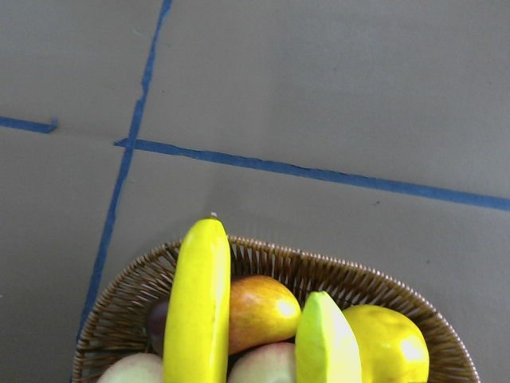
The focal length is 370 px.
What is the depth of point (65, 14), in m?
0.40
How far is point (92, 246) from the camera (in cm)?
36.0
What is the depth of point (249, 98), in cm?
35.8
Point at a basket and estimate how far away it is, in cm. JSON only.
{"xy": [112, 334], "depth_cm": 31.5}
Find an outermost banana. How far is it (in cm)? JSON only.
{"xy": [195, 354], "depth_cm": 23.0}
